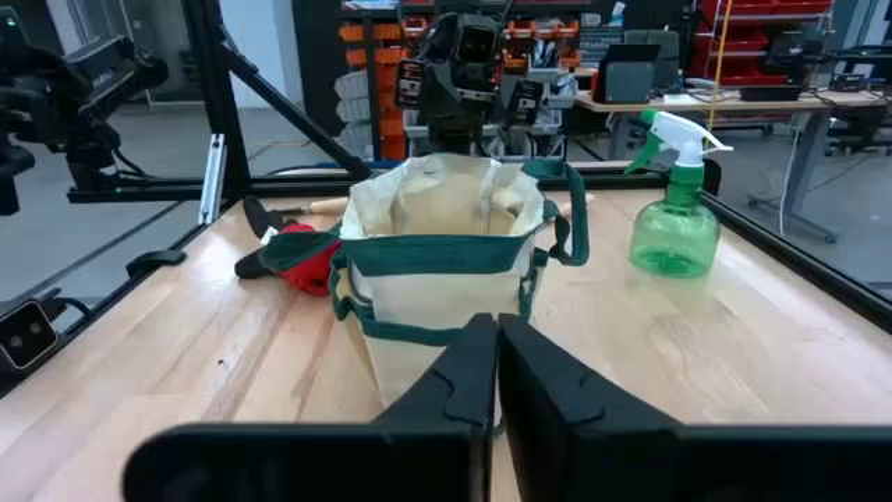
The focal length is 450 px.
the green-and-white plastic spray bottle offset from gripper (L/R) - 22.6 centimeters to the right
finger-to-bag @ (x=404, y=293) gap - 13.7 centimeters
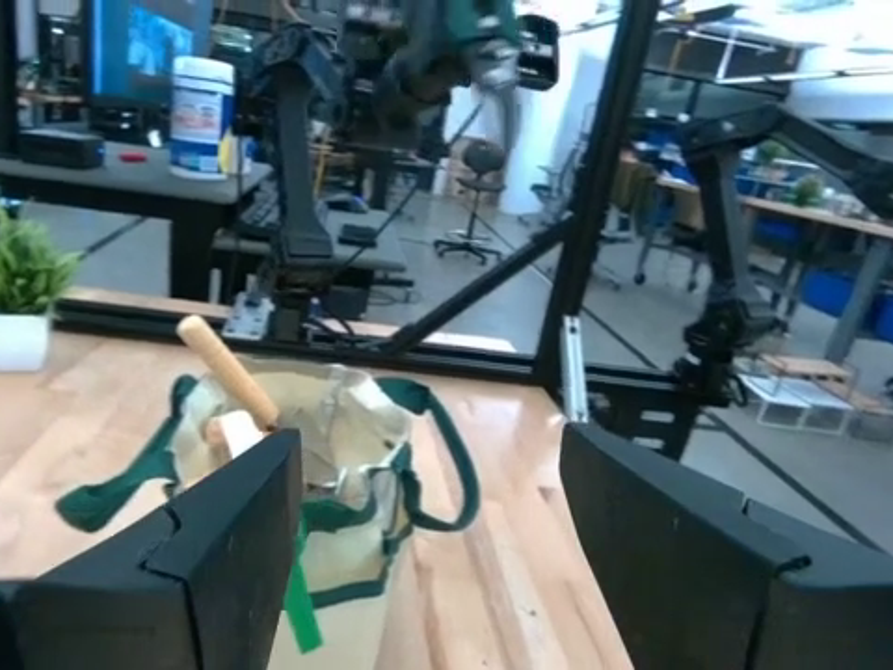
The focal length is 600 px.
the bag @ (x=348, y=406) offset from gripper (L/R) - 2.6 centimeters to the left
